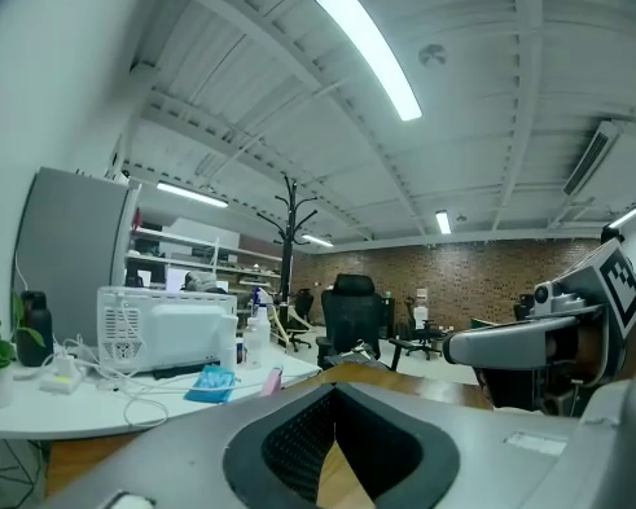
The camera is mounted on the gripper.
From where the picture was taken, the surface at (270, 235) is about 4.90 m away.
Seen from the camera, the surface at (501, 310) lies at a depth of 2.99 m.
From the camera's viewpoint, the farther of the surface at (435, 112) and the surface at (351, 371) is the surface at (435, 112).
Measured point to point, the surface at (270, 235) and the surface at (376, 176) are 2.99 m apart.
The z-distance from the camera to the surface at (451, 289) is 3.73 m.
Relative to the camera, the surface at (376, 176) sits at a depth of 2.85 m.
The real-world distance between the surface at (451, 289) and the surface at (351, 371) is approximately 4.13 m.
